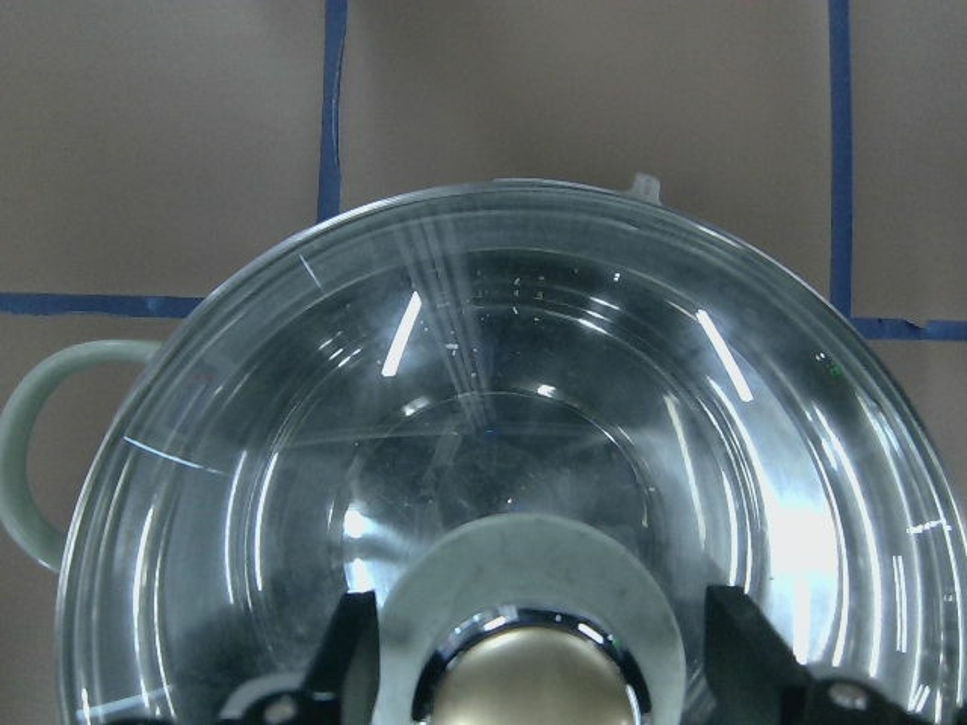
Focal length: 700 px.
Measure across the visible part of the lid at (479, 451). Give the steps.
Actual span ≈ 22.2 cm
Edge pixels: (100, 451), (931, 451)
Apparent span = 931 - 100 = 831 px
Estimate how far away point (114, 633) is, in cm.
19.0
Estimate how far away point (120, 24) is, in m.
0.33
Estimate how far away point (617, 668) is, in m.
0.13
